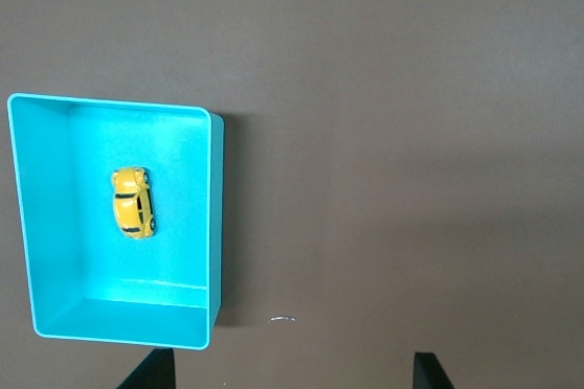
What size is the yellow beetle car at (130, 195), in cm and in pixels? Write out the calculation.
Real size ≈ 10.1 cm
Edge pixels: (126, 167), (137, 237)
Size in the image = √((137 − 126)² + (237 − 167)²) = 71 px
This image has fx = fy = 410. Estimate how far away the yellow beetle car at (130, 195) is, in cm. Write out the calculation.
Depth = focal length × real size ÷ size in the image = 410 × 10.1 ÷ 71 = 58.3 cm
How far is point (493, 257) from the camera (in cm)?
62.0
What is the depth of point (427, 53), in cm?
54.7
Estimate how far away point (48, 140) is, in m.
0.539
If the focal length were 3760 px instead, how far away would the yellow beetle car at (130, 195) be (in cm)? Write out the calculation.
Depth = focal length × real size ÷ size in the image = 3760 × 10.1 ÷ 71 = 534.9 cm
